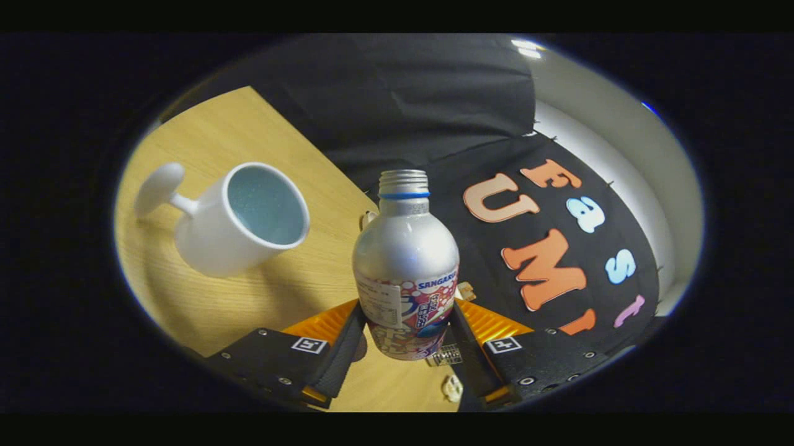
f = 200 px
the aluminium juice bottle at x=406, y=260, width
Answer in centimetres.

6.0 cm

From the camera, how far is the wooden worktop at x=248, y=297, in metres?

0.125 m

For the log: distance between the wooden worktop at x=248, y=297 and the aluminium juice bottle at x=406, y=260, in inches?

5.6 in

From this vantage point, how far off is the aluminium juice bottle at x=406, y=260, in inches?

3.9 in

